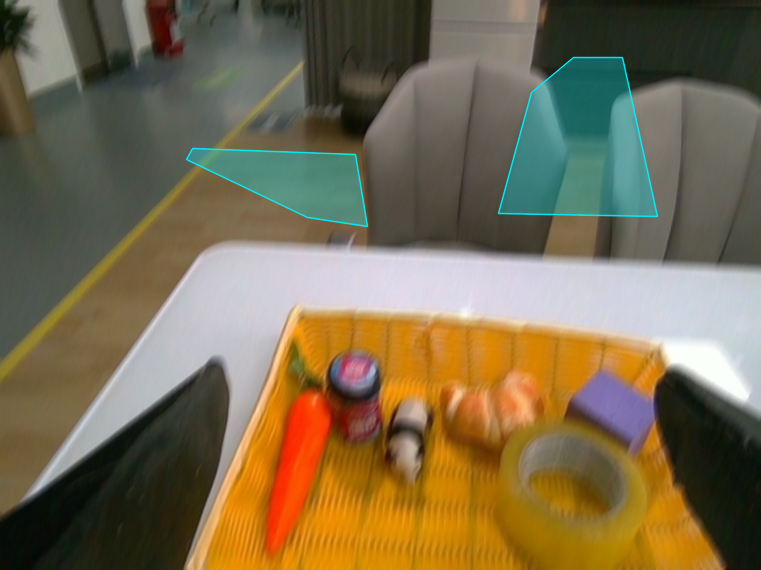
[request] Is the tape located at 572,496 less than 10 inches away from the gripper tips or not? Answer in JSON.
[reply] {"result": false}
